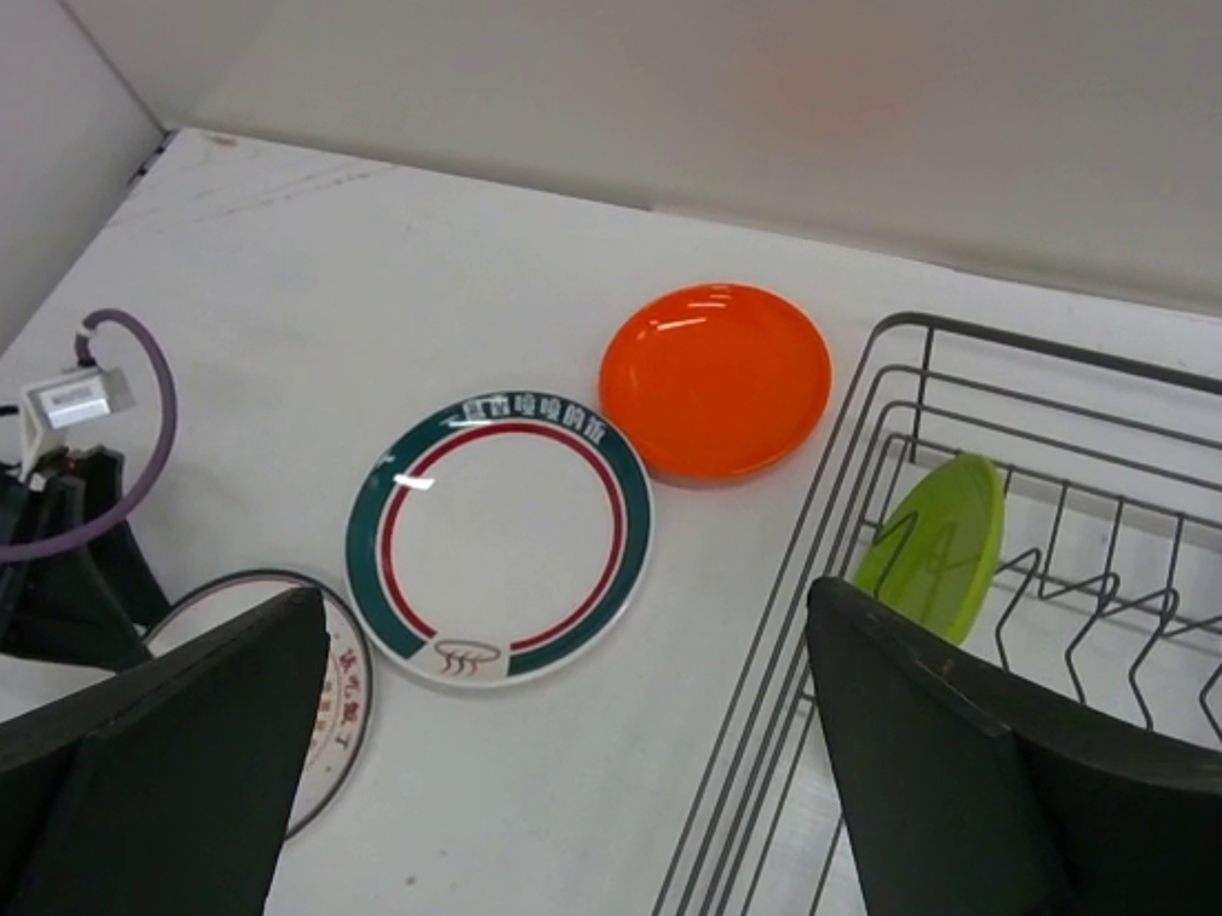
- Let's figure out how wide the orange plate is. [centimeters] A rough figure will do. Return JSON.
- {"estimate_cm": 15}
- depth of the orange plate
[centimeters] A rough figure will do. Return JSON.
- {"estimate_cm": 59}
